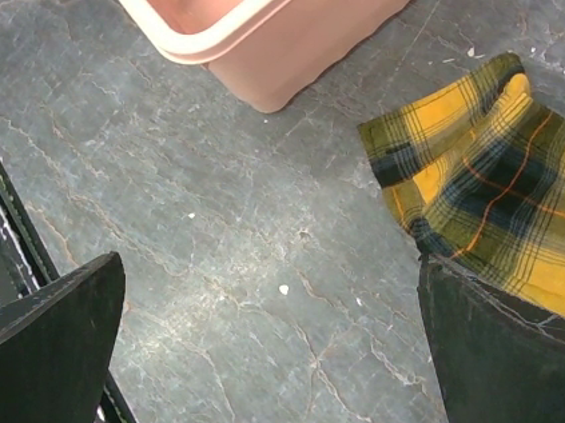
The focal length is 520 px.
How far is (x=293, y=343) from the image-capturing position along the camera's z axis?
37.3 centimetres

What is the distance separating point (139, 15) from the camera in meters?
0.296

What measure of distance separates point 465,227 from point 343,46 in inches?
6.59

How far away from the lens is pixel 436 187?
35.0 cm

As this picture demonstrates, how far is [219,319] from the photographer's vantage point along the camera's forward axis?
0.392 meters

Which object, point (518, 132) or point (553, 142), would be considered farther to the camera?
point (553, 142)

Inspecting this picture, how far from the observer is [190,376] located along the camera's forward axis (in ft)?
1.273

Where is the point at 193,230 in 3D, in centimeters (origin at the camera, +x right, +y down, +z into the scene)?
(-7.1, 1.5, 41.6)

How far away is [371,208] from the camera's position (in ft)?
1.250

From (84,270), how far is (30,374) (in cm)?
3.8

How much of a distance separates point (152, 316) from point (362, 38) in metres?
0.274

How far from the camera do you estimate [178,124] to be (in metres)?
0.444

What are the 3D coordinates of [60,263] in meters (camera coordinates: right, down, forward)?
(-0.190, 0.045, 0.443)

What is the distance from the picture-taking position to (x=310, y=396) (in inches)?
14.21

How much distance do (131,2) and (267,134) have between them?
153 mm

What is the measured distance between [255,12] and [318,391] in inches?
9.77

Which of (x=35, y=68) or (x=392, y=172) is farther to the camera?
(x=35, y=68)

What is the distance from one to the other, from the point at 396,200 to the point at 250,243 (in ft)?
0.372

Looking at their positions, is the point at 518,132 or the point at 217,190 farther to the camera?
the point at 217,190

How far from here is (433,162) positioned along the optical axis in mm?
363

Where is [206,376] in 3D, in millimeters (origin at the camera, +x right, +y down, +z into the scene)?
(-56, 122, 384)

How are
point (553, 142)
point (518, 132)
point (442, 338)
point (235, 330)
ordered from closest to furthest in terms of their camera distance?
1. point (442, 338)
2. point (518, 132)
3. point (553, 142)
4. point (235, 330)

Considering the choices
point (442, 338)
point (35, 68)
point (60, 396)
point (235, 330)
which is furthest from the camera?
point (35, 68)
